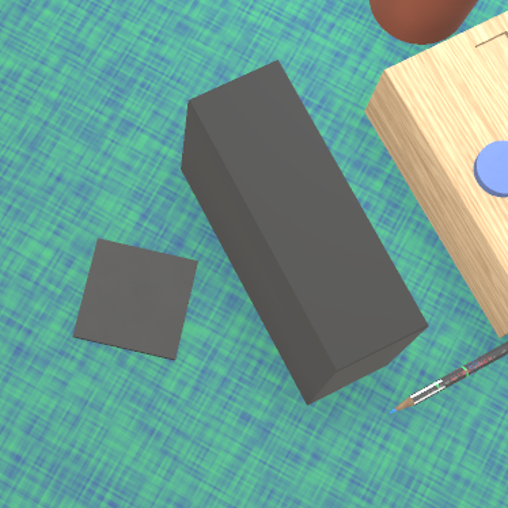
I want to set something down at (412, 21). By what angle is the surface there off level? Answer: 87°
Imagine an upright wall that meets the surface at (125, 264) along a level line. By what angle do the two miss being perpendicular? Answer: 0°
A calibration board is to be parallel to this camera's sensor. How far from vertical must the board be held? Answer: 72°
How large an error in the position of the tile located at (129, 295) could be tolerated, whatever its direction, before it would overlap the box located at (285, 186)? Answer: 2.0 centimeters
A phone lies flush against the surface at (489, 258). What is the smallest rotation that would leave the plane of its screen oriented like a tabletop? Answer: 89°
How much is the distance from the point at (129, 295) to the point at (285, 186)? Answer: 15.3 centimeters
